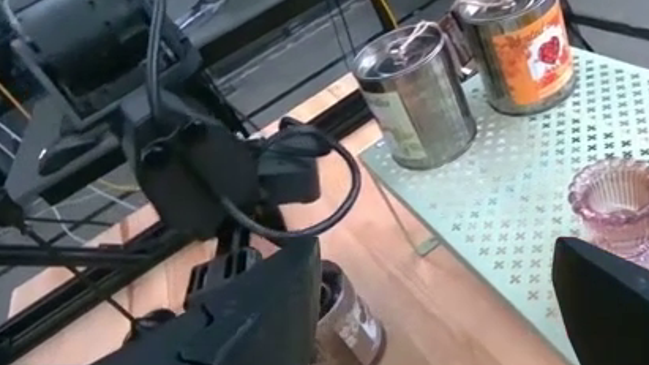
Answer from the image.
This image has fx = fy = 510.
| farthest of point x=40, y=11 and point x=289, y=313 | point x=40, y=11 |
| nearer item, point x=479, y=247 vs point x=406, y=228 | point x=479, y=247 |
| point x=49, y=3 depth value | 31.7 cm |
